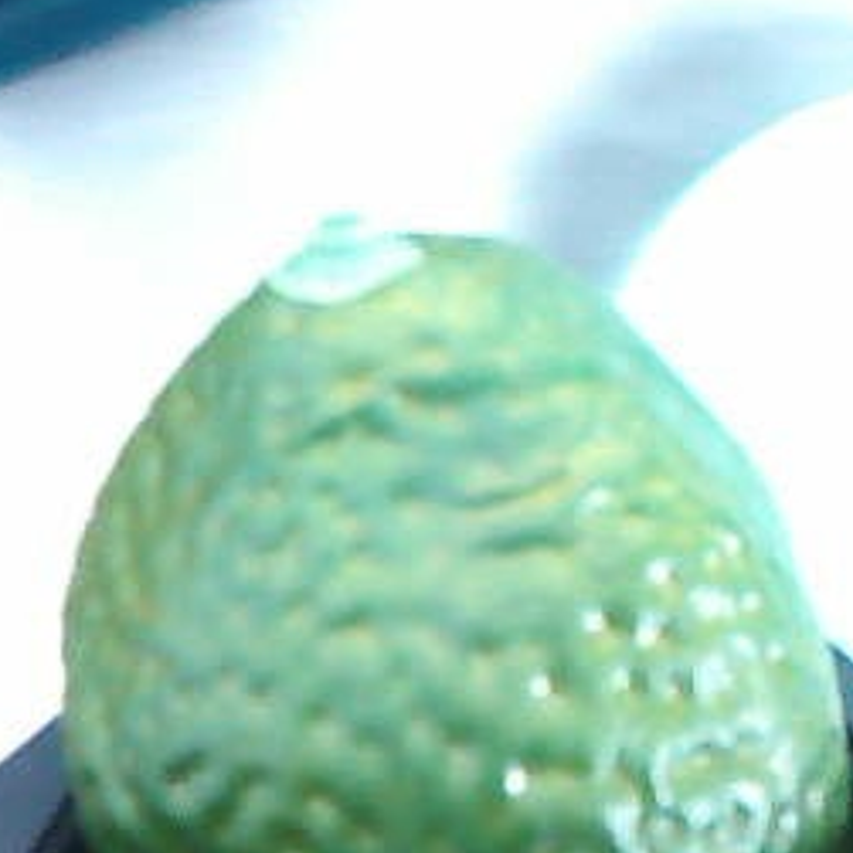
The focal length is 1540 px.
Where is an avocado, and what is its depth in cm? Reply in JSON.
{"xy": [457, 688], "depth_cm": 7.7}
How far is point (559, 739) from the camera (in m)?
0.08
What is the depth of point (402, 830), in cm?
7.6
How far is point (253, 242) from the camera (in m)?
0.28
